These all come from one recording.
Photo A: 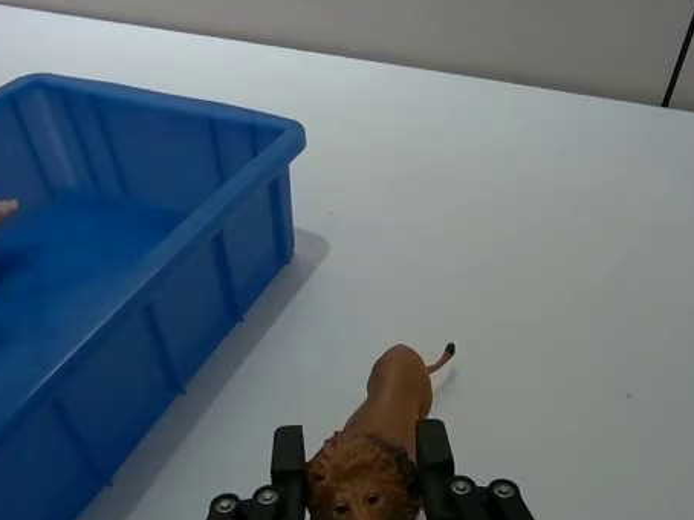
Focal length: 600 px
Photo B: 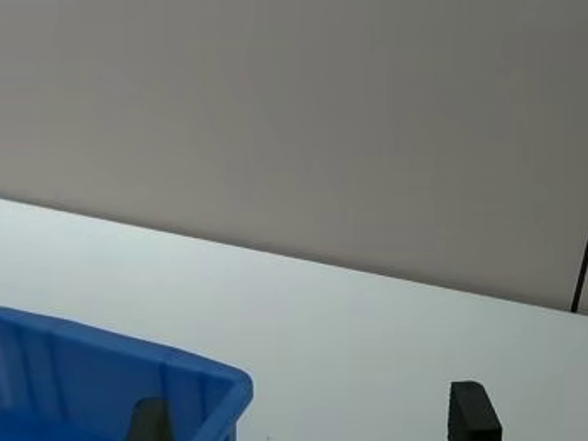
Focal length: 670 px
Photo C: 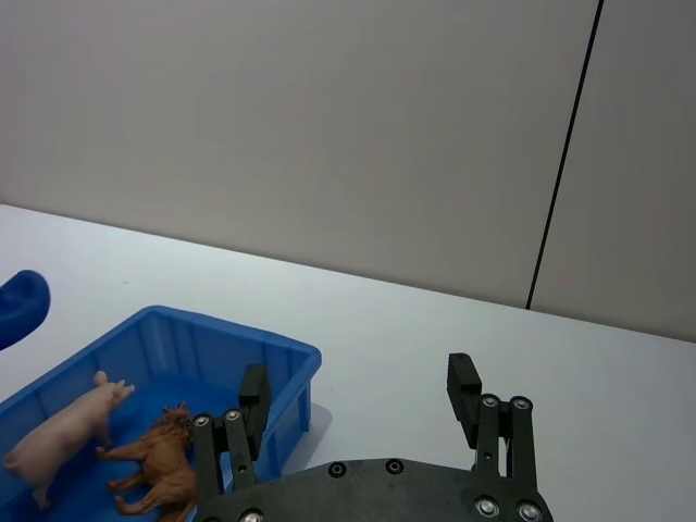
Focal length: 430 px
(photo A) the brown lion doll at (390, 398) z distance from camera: 18 cm
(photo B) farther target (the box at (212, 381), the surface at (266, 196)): the surface at (266, 196)
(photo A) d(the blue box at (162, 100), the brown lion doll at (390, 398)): 21 cm
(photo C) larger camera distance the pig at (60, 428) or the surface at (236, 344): the surface at (236, 344)
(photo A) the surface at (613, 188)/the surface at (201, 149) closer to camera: the surface at (201, 149)
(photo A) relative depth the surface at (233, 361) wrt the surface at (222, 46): -27 cm
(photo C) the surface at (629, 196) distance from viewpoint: 43 cm
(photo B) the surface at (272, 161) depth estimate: 56 cm
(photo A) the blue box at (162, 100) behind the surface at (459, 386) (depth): 6 cm
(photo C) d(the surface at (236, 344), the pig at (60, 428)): 13 cm
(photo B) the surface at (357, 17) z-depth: 49 cm
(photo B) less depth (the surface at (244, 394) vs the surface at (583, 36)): the surface at (244, 394)
